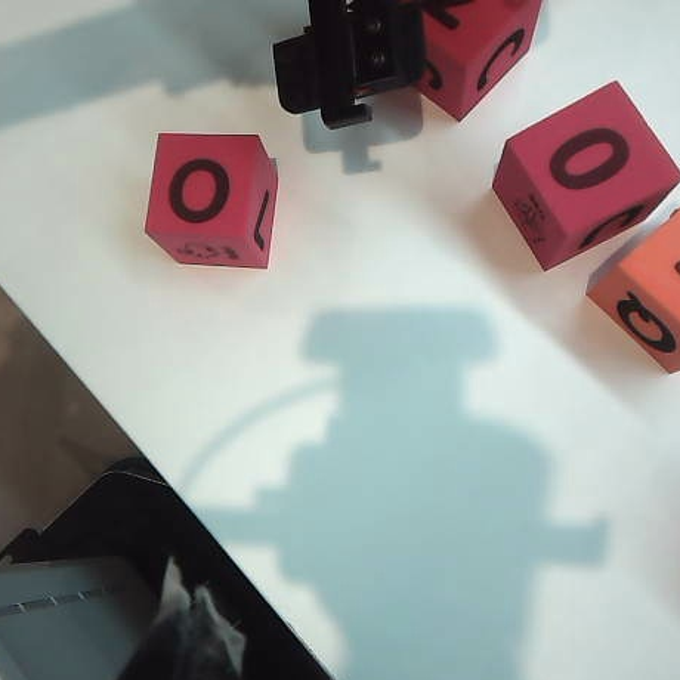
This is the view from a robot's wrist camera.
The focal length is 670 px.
A puck slides from the orange cube seen at x=660, y=291 horizontally toward the left border of the image. Will it go over the image's central vertical line? Answer: yes
From the camera's view, a person staring at the pink O-topped cube seen at x=212, y=200 hears 'look at the orange cube seen at x=660, y=291'. Which way do they turn, right or left? Answer: right
